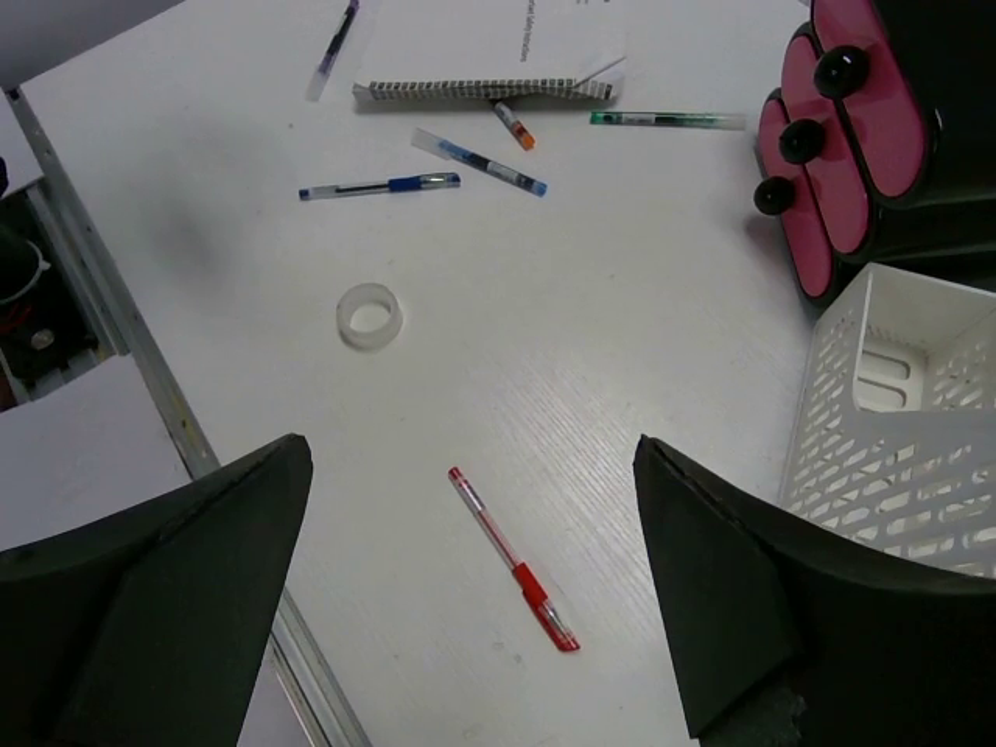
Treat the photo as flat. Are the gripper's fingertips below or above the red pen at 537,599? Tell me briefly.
In the photo, the gripper's fingertips are above the red pen at 537,599.
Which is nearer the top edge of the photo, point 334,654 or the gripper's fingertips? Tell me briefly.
The gripper's fingertips are nearer the top of the photo than point 334,654.
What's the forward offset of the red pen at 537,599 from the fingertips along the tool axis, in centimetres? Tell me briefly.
The red pen at 537,599 is 6.4 centimeters ahead.
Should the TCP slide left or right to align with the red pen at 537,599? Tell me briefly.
Right!
